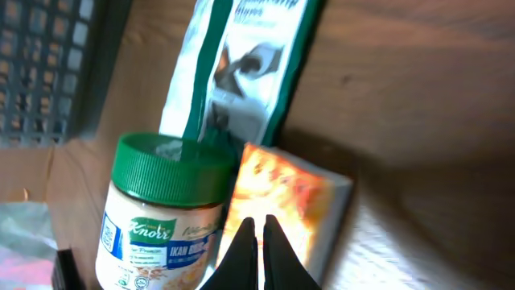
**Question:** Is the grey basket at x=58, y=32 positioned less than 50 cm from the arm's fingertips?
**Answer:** yes

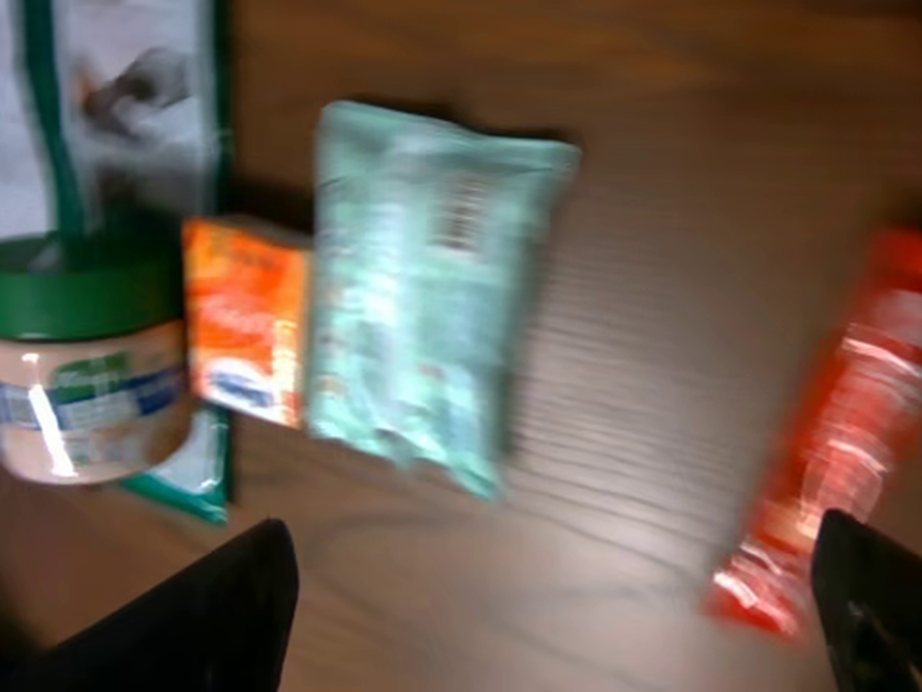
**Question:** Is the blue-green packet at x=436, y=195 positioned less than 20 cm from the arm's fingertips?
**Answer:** yes

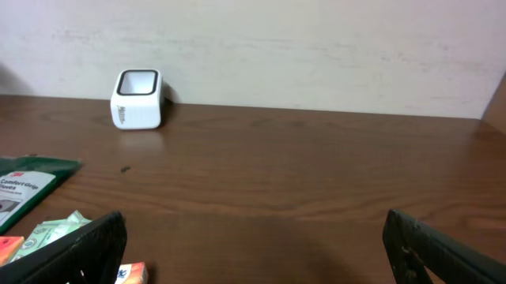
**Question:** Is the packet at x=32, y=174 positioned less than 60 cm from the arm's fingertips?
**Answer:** yes

